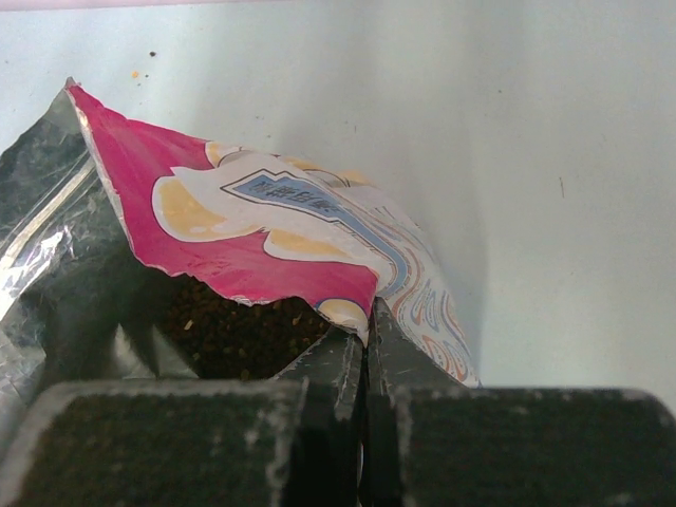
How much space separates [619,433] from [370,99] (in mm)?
561

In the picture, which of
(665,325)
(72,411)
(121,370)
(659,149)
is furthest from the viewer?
(659,149)

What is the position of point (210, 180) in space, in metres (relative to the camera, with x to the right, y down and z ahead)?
(-0.043, -0.025, 0.156)

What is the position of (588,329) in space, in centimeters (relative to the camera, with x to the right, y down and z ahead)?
(23.0, 6.9, 40.0)

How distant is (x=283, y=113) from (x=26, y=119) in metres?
0.357

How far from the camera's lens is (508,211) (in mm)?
462

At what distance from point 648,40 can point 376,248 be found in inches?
23.19

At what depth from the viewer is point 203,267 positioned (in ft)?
0.428

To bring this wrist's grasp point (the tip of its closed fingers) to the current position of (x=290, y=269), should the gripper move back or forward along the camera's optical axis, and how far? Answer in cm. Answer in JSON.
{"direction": "back", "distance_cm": 1.9}

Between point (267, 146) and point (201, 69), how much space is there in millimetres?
175

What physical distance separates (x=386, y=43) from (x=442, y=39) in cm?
7.3

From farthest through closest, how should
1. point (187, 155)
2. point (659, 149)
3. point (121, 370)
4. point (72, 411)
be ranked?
point (659, 149), point (121, 370), point (187, 155), point (72, 411)

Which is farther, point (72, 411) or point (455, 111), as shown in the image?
point (455, 111)

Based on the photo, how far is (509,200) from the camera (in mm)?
468

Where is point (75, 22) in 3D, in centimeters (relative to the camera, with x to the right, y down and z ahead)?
(-39.6, -35.0, 71.1)

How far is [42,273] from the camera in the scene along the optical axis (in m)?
0.189

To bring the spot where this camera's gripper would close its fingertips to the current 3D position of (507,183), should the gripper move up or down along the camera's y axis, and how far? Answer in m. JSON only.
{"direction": "up", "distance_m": 0.093}

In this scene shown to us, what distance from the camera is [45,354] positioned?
19.6cm

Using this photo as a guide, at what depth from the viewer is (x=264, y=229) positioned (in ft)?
0.471

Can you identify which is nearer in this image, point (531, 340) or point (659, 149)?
point (531, 340)

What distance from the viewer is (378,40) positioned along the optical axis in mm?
597

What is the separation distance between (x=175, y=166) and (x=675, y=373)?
1.410ft

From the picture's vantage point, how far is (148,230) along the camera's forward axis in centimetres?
13.9

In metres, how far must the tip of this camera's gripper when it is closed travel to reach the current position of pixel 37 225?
0.135

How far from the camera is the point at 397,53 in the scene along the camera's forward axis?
582 millimetres

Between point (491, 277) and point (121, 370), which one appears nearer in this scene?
point (121, 370)

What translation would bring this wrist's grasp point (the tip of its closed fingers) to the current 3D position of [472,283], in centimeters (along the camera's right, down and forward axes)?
(12.2, 1.2, 28.7)
